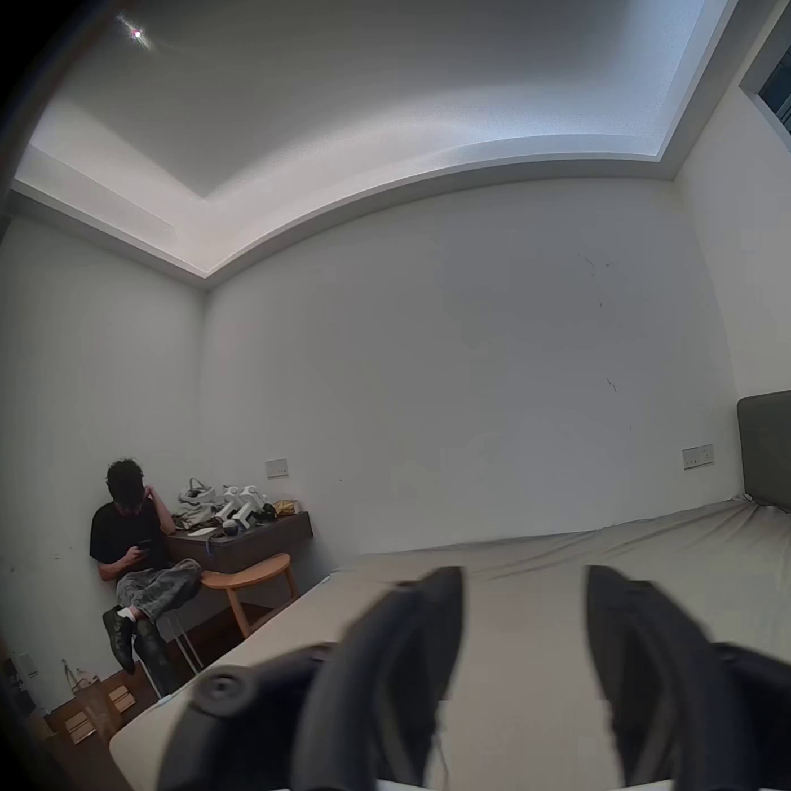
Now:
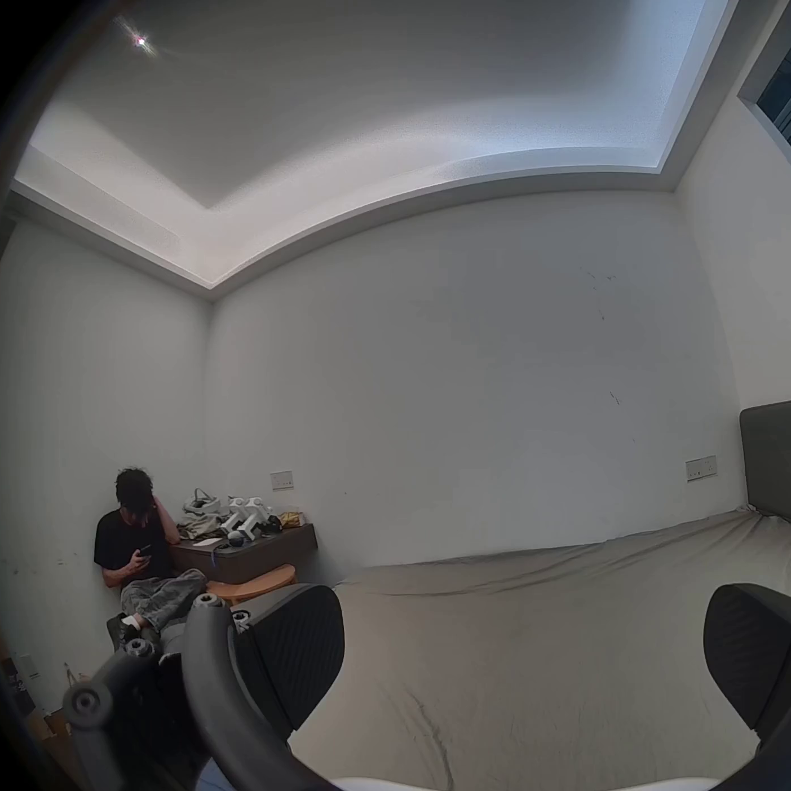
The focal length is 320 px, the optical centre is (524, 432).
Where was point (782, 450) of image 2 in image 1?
[779, 440]
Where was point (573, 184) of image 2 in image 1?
[571, 171]
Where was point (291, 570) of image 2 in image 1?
[286, 558]
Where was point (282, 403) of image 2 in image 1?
[277, 391]
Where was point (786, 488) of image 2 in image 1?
[783, 478]
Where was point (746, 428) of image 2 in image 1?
[743, 417]
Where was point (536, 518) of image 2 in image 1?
[532, 506]
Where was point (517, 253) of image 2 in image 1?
[514, 240]
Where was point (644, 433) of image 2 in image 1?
[640, 421]
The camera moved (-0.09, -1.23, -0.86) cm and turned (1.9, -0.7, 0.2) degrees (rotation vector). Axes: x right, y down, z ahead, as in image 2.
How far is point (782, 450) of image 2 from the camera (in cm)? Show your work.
In image 1: (779, 440)
Lens distortion: too large to triangulate
Depth by eye ≈ 106.7 cm
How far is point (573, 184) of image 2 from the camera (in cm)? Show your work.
In image 1: (571, 171)
Lens distortion: too large to triangulate
Depth by eye ≈ 141.9 cm
